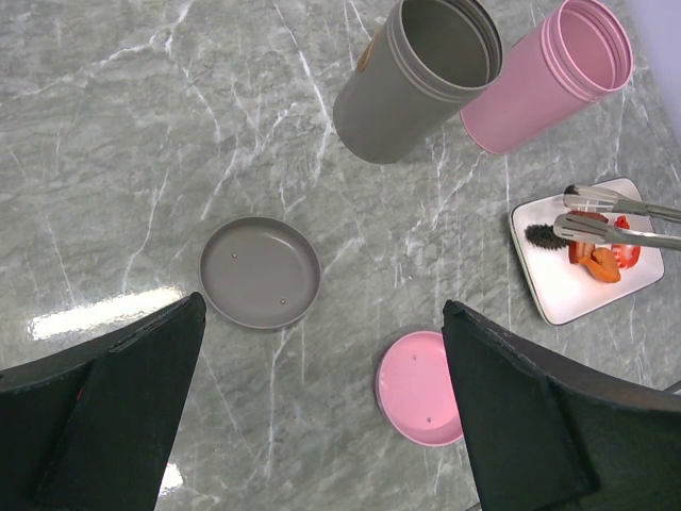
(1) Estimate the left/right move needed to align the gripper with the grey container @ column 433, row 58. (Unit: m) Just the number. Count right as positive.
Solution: 0.098
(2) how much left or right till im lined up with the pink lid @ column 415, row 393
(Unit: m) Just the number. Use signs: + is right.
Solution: 0.084
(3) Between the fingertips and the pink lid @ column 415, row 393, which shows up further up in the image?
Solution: the fingertips
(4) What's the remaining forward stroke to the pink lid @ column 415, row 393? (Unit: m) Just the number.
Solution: 0.087
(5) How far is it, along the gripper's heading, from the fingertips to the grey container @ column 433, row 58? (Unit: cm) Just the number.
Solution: 34.6
